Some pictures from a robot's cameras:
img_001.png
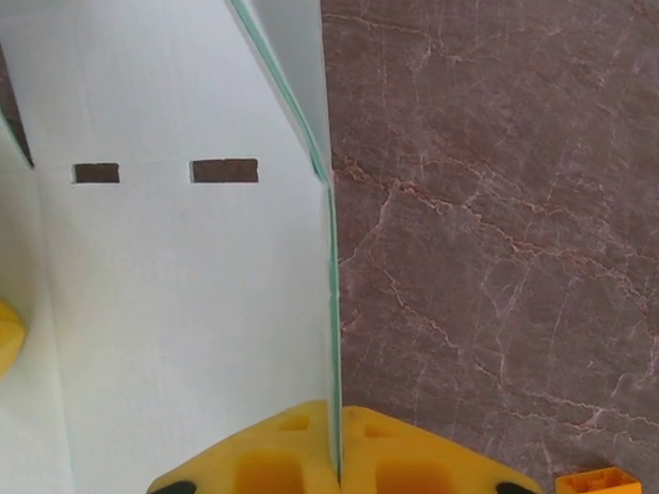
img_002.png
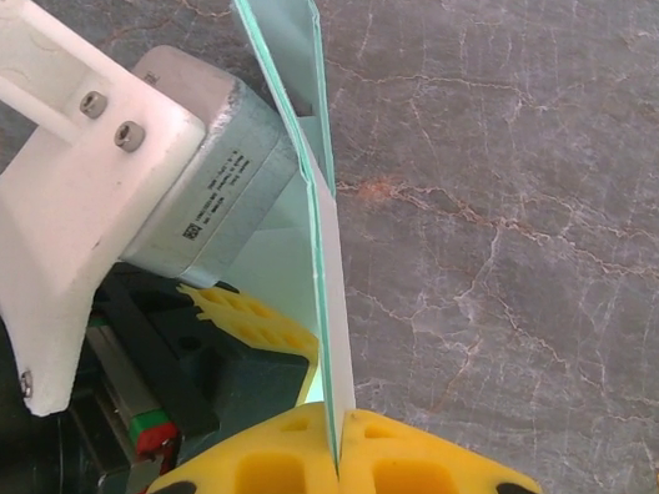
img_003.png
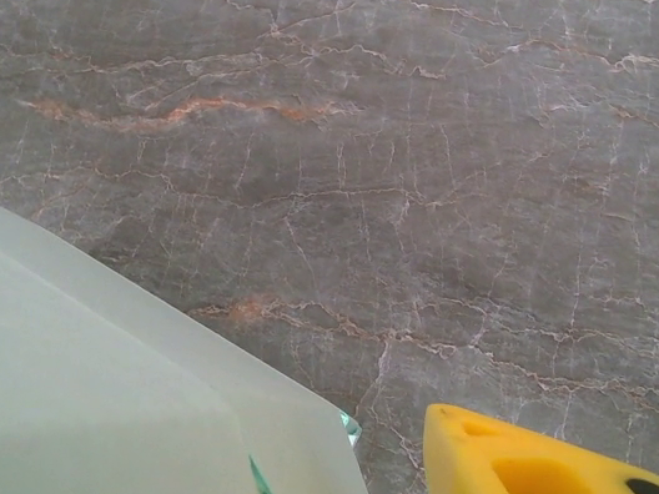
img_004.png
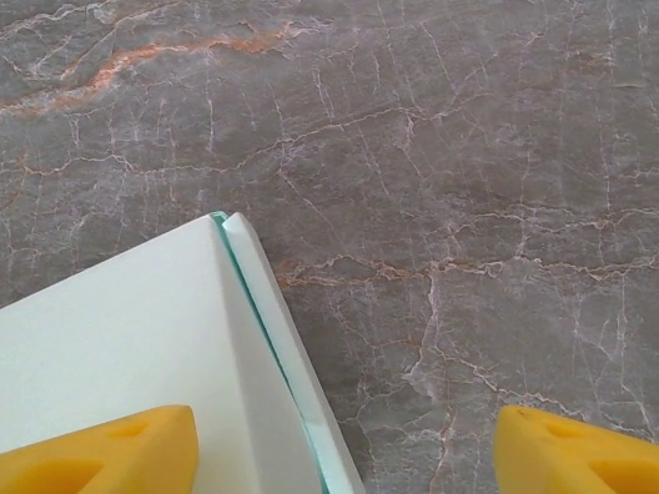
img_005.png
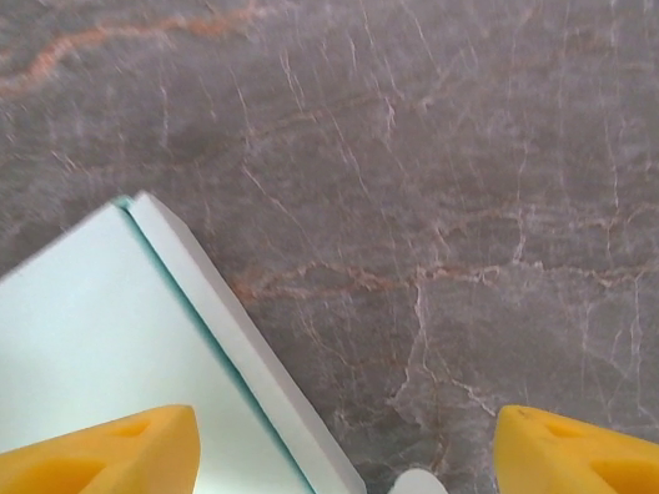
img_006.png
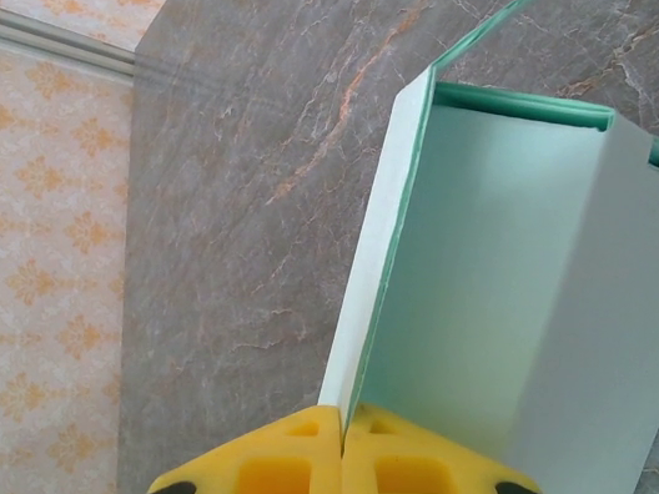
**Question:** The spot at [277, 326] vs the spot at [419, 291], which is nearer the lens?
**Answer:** The spot at [419, 291] is in front.

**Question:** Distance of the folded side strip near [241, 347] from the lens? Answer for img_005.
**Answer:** The camera is 4.7 inches from the folded side strip near [241, 347].

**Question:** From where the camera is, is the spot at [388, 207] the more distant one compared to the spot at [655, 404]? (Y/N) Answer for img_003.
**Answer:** Y

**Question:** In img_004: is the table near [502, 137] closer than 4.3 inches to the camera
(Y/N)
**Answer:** N

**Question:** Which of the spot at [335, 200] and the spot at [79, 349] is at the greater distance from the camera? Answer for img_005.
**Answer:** I think the spot at [335, 200].

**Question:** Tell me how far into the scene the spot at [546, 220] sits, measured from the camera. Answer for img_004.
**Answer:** Close to 7.2 inches.

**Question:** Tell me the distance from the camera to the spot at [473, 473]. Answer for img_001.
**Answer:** Estimated at 2.6 inches.

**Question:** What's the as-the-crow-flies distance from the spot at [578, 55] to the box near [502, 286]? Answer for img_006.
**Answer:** 5.2 inches

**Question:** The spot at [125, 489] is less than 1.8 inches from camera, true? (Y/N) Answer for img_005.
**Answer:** N

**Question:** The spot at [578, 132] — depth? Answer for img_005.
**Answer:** Somewhere near 6.5 inches.

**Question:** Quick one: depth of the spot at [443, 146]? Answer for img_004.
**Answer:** About 7.5 inches.

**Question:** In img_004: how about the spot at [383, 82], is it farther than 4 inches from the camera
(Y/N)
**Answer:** Y

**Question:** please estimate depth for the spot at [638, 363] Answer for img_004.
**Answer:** Maybe 6.8 inches.

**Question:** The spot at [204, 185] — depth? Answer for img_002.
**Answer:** Roughly 4.0 inches from the viewpoint.

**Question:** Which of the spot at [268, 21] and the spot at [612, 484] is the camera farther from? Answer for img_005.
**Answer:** The spot at [268, 21] is further.

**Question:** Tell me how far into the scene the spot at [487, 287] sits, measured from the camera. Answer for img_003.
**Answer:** It's roughly 7.8 inches from the lens.

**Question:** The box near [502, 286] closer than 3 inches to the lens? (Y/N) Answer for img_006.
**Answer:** N

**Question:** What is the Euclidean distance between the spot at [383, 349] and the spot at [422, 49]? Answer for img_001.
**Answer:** Straight line: 5.0 inches.

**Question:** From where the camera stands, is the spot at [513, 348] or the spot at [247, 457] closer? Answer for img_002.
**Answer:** Should be the spot at [247, 457].

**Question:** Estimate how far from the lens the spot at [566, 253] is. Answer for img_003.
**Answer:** Around 7.7 inches.

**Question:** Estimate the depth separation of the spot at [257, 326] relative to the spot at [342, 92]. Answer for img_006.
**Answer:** The spot at [257, 326] is 2.2 inches farther back.

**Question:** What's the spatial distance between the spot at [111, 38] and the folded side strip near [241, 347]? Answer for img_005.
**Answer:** Approximately 5.2 inches.

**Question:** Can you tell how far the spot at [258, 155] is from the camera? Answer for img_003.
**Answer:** Approximately 9.3 inches.

